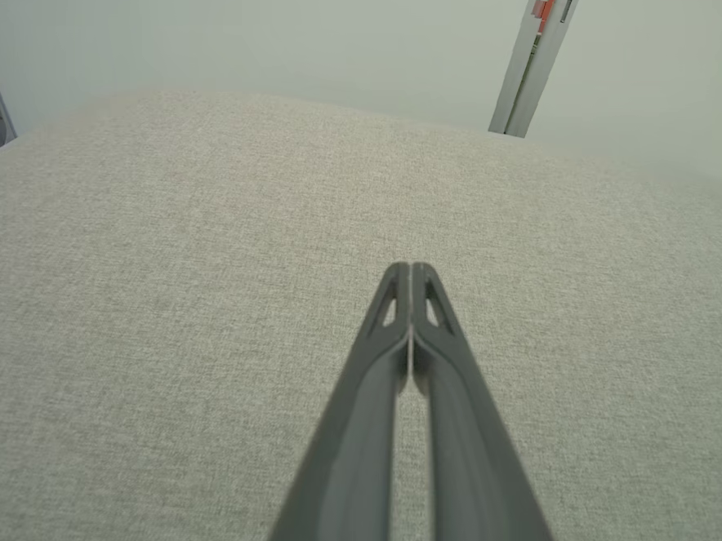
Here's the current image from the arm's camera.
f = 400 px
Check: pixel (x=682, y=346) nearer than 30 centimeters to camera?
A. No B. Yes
B
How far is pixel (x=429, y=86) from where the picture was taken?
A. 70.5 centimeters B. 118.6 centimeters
A
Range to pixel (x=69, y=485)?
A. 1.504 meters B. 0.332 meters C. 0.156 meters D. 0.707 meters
C
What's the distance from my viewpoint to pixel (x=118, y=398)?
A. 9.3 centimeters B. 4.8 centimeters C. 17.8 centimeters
C
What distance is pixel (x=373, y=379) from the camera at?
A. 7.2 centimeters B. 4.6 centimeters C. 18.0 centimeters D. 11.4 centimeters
A
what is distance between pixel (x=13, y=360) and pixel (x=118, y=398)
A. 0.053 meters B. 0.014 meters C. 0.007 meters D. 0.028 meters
A
